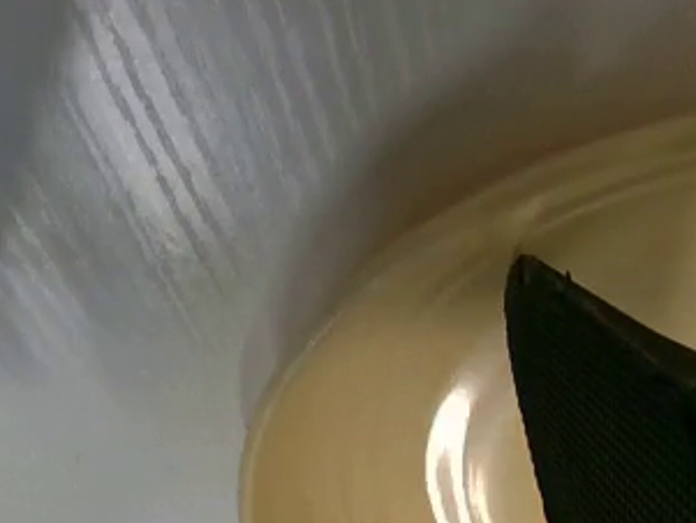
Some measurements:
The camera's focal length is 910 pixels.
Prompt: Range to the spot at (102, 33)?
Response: approx. 11.4cm

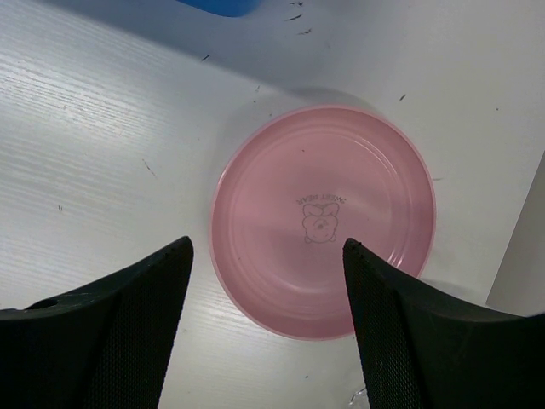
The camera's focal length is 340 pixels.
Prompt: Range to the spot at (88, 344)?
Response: approx. 7.0cm

